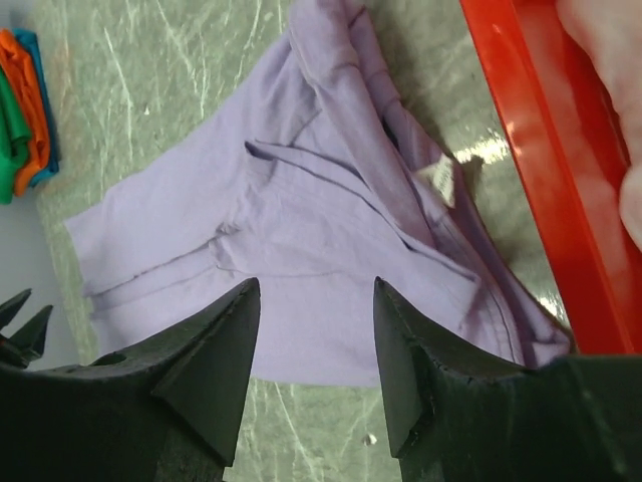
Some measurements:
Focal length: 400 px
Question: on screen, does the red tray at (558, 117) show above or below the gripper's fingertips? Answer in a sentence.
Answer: In the image, the red tray at (558, 117) is above the gripper's fingertips.

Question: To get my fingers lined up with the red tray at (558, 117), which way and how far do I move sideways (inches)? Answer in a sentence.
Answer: The off-center distance of the red tray at (558, 117) from the gripper centerline is 3.0 inches to the right.

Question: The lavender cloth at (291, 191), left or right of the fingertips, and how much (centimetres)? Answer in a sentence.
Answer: Lining my fingers up with the lavender cloth at (291, 191) takes a sideways move of 2.2 centimetres to the left.

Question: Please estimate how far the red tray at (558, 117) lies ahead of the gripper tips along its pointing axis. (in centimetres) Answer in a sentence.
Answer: The remaining forward travel before the fingers are even with the red tray at (558, 117) is 2.4 centimetres.

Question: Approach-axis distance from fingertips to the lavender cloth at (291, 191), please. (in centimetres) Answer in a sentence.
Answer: Moving straight along its axis, the tool tip reaches the level of the lavender cloth at (291, 191) after 12.2 centimetres.

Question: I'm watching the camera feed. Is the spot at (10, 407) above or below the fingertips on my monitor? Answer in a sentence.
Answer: In the image, the spot at (10, 407) is below the fingertips.

